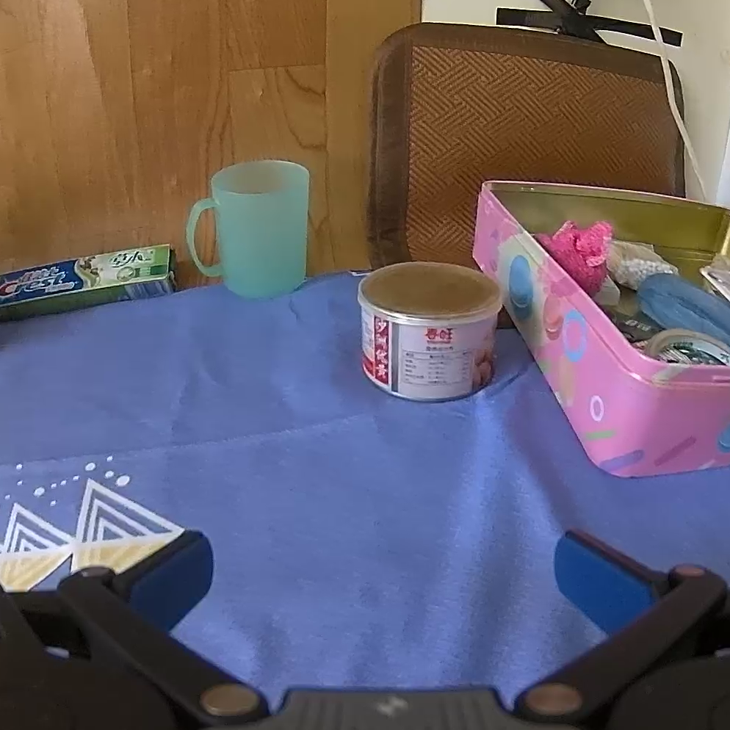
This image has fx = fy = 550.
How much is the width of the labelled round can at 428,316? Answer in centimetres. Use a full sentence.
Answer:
From the image, the width of the labelled round can at 428,316 is estimated at 7.5 centimetres.
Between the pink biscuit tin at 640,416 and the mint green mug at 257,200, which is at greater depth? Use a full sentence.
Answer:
Measured from the camera, the farther of the pink biscuit tin at 640,416 and the mint green mug at 257,200 is the mint green mug.
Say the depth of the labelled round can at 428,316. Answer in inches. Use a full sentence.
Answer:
The labelled round can at 428,316 has a depth from the camera of 11.2 inches.
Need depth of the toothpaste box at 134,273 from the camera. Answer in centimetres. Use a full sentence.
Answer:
Seen from the camera, the toothpaste box at 134,273 lies at a depth of 42.5 centimetres.
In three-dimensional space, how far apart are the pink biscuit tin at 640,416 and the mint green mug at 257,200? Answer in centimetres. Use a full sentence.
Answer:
Going straight from the pink biscuit tin at 640,416 to the mint green mug at 257,200 covers 30.4 centimetres.
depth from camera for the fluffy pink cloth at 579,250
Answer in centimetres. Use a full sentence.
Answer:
Relative to the camera, the fluffy pink cloth at 579,250 sits at a depth of 34.7 centimetres.
